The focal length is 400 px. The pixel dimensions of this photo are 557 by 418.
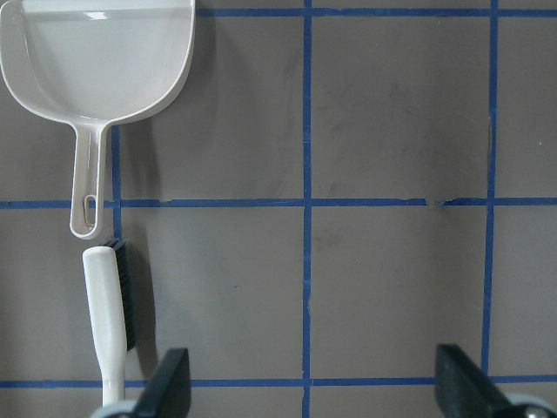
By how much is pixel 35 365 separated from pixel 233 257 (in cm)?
29.9

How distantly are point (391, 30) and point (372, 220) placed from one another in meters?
0.24

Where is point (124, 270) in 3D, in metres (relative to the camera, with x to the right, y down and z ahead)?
(-0.200, 0.081, 0.507)

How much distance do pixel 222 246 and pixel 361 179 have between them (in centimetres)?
19.9

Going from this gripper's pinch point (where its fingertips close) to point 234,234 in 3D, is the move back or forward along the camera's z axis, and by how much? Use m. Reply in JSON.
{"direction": "forward", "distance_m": 0.361}

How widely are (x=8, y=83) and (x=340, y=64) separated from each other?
15.47 inches

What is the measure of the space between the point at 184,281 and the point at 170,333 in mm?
71

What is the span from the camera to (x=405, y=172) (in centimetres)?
51.8

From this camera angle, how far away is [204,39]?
0.50m

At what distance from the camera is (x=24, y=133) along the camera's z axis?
50.7 cm

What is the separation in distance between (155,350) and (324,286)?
0.780 ft

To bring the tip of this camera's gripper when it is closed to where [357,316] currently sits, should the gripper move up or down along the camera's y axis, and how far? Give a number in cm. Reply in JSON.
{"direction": "down", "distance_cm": 8.5}

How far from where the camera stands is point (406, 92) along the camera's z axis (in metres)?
0.51

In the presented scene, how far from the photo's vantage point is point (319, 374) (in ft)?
1.75

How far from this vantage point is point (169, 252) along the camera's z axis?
0.52 meters

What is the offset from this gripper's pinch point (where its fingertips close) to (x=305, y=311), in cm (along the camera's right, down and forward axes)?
(1.8, 7.8, 36.8)

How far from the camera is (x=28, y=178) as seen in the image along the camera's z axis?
0.51m

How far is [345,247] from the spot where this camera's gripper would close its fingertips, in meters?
0.37

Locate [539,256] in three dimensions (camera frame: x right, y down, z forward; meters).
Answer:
(0.336, 0.066, 0.526)

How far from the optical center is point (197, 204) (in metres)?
0.52

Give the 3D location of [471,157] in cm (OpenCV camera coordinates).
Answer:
(24.1, -6.3, 51.7)

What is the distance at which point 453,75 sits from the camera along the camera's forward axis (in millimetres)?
510
